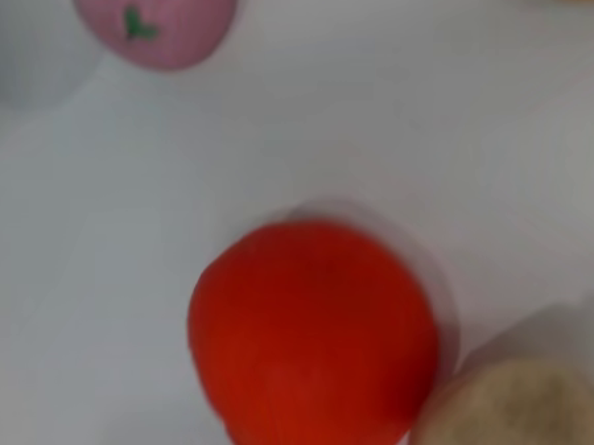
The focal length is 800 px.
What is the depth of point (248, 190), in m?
0.323
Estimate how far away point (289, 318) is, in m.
0.244
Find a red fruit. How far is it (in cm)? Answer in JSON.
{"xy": [314, 343], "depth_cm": 24.1}
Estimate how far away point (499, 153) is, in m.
0.262
